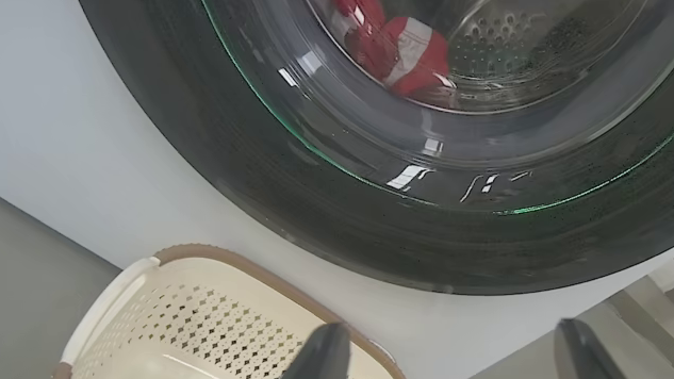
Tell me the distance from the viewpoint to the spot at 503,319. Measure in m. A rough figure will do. 0.50 m
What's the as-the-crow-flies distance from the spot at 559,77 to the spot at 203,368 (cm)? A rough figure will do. 47 cm
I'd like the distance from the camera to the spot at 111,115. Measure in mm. 484 mm
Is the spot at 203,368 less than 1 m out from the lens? Yes
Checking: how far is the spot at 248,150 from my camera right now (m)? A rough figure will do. 0.42 m
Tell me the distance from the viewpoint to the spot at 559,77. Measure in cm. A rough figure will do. 41 cm
